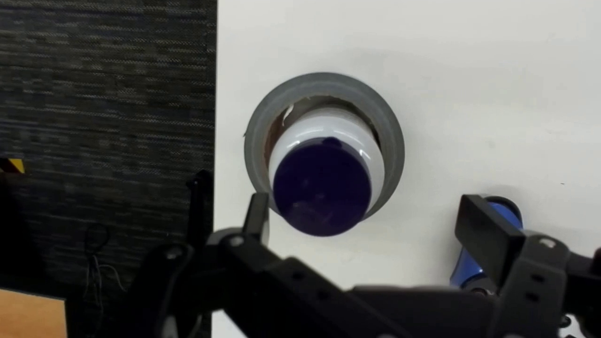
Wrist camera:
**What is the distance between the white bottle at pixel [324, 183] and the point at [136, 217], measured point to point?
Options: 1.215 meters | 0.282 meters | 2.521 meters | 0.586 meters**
1.215 meters

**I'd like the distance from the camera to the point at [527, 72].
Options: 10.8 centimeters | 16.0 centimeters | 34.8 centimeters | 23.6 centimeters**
23.6 centimeters

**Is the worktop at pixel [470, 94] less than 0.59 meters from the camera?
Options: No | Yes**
Yes

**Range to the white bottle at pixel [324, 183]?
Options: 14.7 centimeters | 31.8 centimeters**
14.7 centimeters

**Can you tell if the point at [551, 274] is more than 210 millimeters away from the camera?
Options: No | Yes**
No

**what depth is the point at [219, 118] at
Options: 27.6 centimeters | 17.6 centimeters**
27.6 centimeters

